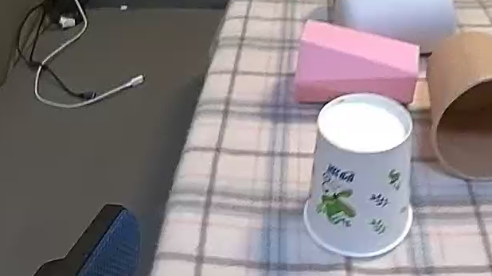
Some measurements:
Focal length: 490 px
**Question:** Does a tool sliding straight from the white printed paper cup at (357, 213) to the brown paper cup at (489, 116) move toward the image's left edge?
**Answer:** no

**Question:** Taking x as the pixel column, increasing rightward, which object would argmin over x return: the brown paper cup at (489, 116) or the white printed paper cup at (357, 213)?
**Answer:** the white printed paper cup

